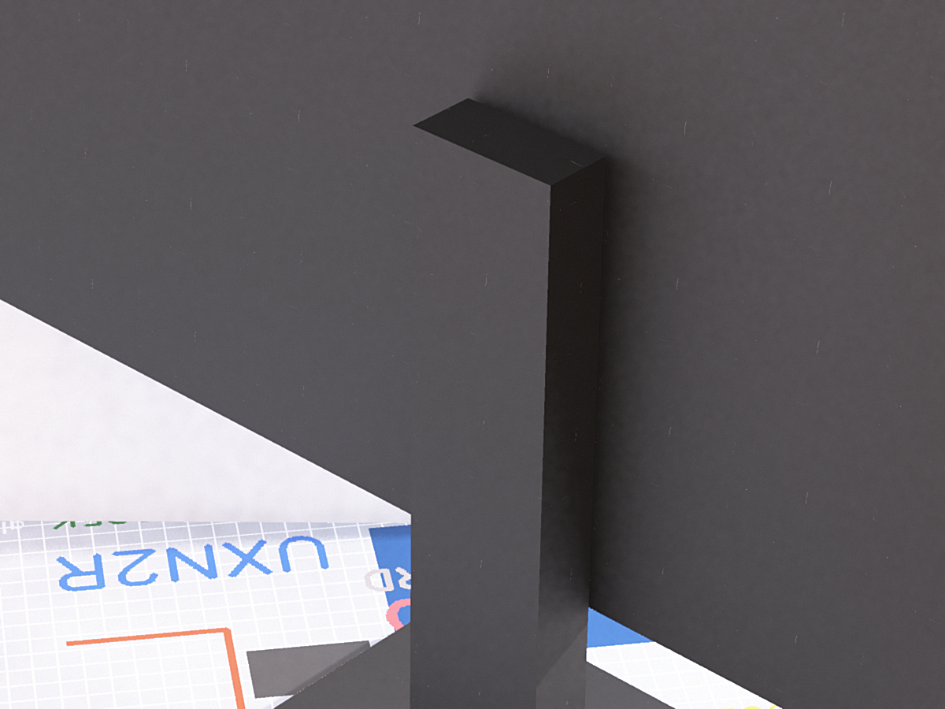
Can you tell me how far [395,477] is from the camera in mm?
1162

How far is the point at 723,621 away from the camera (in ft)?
3.538

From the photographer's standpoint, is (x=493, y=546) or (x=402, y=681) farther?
(x=402, y=681)

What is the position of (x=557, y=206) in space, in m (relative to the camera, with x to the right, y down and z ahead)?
(0.025, -0.044, 1.022)

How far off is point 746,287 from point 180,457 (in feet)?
1.270

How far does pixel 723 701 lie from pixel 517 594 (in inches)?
7.52

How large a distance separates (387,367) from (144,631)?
20.8 cm

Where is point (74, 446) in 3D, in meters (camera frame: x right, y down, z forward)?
(-0.154, 0.035, 1.342)

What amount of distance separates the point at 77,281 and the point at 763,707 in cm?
29.2

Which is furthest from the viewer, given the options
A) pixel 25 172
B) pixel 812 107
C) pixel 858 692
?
pixel 25 172

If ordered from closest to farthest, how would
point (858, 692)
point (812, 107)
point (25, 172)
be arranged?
point (812, 107) → point (858, 692) → point (25, 172)

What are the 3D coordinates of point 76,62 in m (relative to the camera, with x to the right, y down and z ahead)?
(-0.136, -0.100, 1.193)

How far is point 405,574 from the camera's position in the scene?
1332 millimetres

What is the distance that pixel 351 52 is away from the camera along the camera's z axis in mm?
1094

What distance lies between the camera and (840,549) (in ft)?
3.381

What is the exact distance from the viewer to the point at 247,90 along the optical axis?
1.136 meters

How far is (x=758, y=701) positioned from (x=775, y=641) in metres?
0.205

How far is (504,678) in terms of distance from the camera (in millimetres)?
1120

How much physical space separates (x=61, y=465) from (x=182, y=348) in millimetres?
150

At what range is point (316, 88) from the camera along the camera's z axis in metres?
1.112

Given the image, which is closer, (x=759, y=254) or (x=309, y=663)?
(x=759, y=254)

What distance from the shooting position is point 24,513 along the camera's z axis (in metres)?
1.358

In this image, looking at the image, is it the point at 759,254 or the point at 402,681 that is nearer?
the point at 759,254
